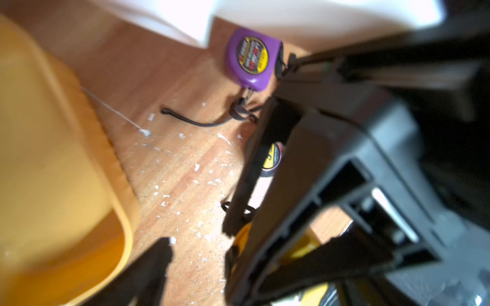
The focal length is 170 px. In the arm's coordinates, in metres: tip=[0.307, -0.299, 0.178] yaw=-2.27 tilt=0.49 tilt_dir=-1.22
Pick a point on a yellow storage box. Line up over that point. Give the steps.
Yellow storage box: at (70, 209)
Spot straight below the gripper: (217, 181)
Error right in the image ~ -0.176 m
Error up in the image ~ -0.022 m
Image right, in the arm's axes = (cos(yaw), sin(yaw)) = (cos(-2.27), sin(-2.27)) = (-0.644, -0.765)
Image up, in the arm's axes = (-sin(yaw), cos(yaw)) = (0.765, -0.644)
Move = error right * image right + error up * image up = -0.176 * (-0.644, -0.765) + (-0.022) * (0.765, -0.644) = (0.097, 0.149) m
New position = tip + move = (0.307, -0.299) + (0.097, 0.149) = (0.404, -0.150) m
Length of the move = sqrt(0.097**2 + 0.149**2) = 0.178 m
Already lined up (within 0.02 m)? 0.178 >= 0.02, so no
